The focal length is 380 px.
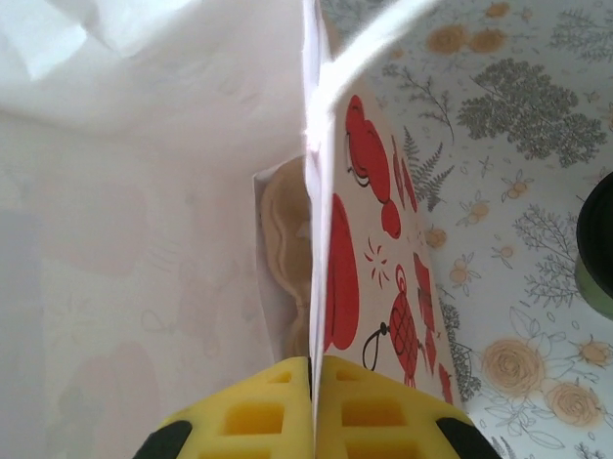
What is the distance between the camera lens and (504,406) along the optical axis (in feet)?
0.902

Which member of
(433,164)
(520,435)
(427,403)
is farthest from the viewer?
(433,164)

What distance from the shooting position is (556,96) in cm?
33.4

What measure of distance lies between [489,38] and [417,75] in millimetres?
76

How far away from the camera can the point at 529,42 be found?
1.186 feet

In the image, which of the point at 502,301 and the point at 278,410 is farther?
the point at 502,301

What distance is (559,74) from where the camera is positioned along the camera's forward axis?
0.339 m

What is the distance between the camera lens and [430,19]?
421 millimetres

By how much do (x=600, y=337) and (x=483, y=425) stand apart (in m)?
0.104

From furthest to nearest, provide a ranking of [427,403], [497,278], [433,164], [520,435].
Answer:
[433,164]
[497,278]
[520,435]
[427,403]

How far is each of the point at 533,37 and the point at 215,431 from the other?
438mm

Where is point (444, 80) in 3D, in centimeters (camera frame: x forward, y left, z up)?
(38.7, -14.1, 15.2)

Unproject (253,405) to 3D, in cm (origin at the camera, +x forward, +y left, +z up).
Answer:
(7.0, 1.0, -3.3)

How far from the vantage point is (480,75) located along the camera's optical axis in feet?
1.220

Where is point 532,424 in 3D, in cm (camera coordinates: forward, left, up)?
(26.5, -15.9, -13.7)

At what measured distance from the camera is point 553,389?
0.266 m

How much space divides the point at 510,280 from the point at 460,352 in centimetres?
6.9

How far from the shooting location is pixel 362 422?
0.071 m

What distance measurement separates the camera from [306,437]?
0.191 feet

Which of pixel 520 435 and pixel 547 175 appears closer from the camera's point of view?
pixel 520 435

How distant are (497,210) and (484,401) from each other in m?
0.154

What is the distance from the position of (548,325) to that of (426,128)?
0.207 m

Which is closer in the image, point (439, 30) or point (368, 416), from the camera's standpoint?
point (368, 416)
